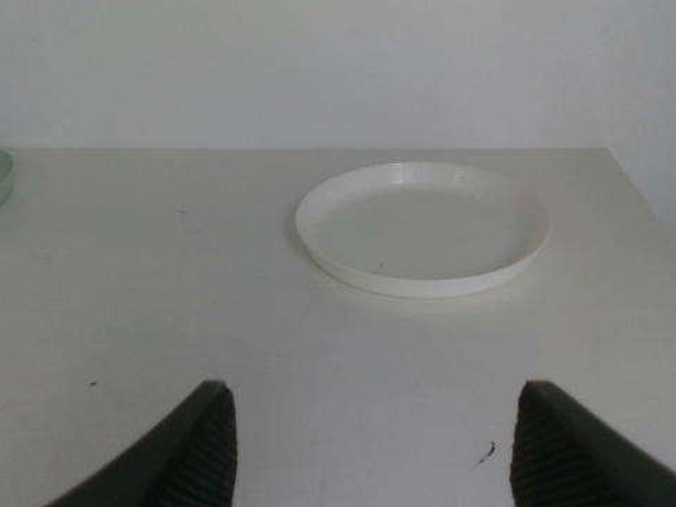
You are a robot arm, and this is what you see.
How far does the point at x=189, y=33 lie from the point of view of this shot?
58.6 centimetres

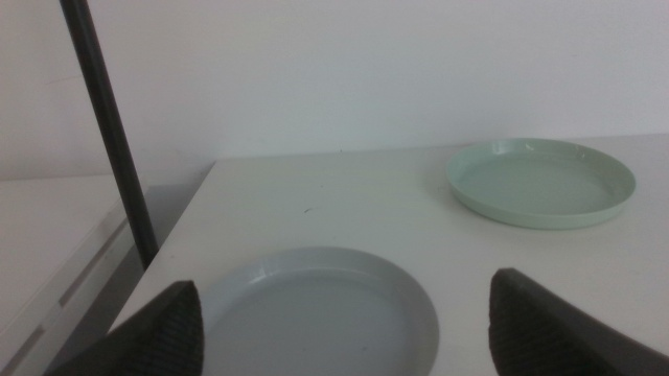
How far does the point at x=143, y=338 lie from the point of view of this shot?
8.8 centimetres

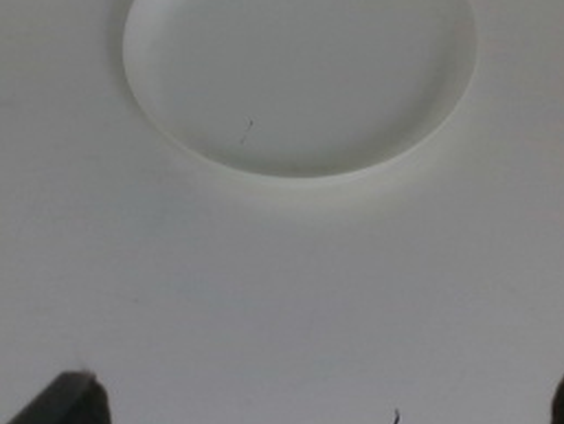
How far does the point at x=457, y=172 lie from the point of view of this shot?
48.9 centimetres

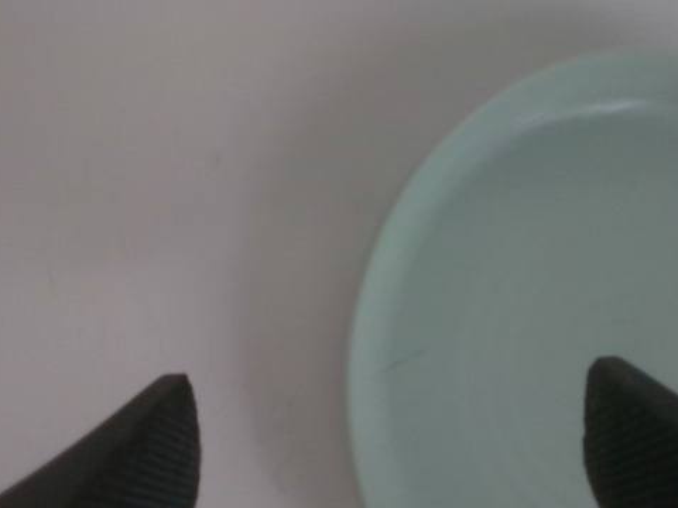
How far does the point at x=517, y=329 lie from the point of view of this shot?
19.0 centimetres

